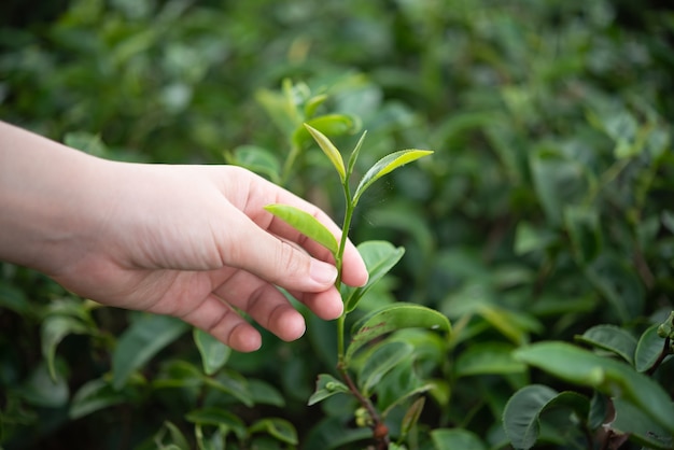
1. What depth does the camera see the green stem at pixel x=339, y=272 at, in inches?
about 17.0 inches
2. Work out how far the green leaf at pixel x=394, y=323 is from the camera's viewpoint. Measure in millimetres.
about 445 millimetres
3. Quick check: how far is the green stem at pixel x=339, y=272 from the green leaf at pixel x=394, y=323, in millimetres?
about 40 millimetres
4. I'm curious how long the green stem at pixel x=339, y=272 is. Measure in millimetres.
about 86 millimetres
